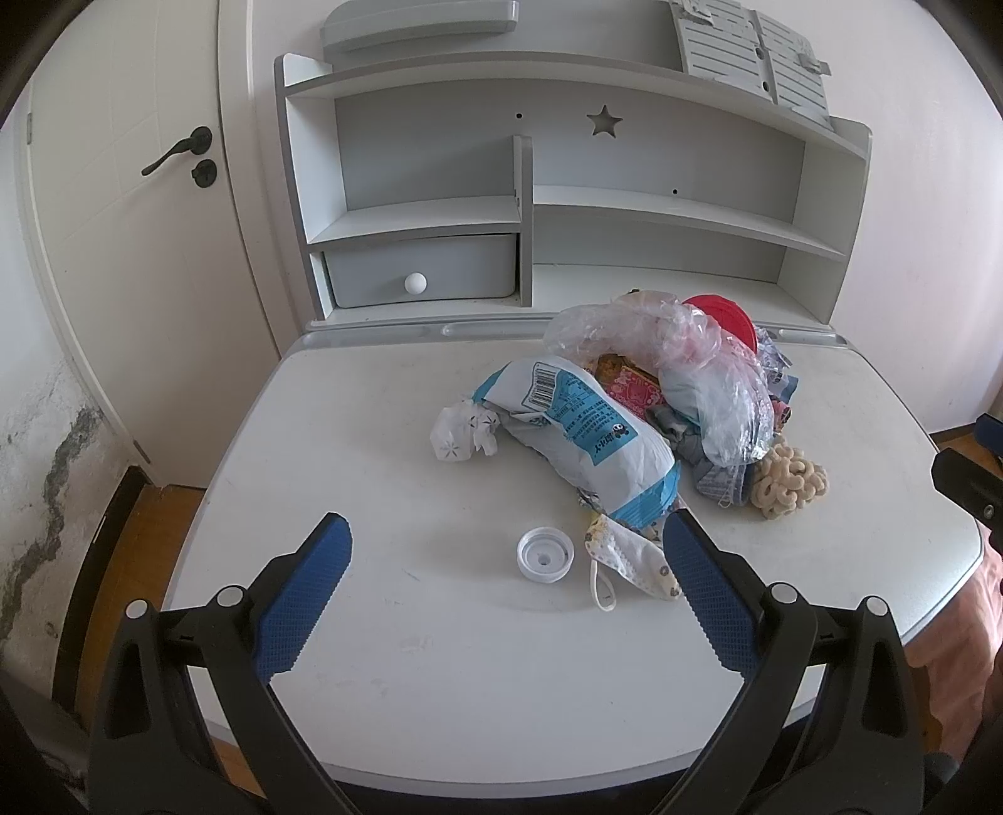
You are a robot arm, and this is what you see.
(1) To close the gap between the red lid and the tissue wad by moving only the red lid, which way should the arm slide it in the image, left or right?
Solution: Left
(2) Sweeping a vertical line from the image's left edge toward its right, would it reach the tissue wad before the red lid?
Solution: Yes
